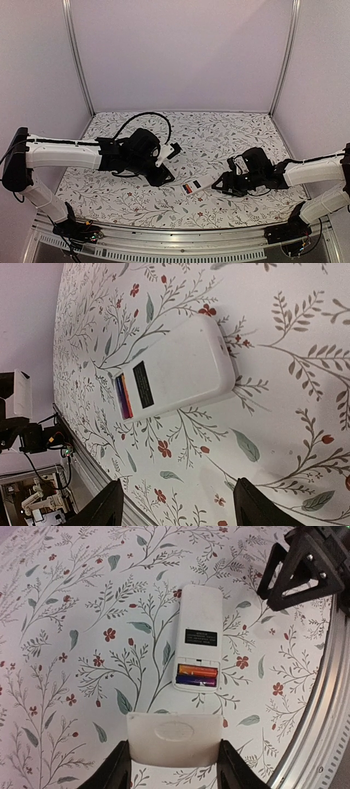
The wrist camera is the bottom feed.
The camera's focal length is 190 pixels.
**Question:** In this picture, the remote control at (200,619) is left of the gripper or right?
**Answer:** From what I can see, right.

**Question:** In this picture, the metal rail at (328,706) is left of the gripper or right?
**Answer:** From what I can see, right.

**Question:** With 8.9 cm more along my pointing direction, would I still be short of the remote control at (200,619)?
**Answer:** Yes.

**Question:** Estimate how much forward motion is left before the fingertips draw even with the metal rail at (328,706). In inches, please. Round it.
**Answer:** About 4 in, forward only.

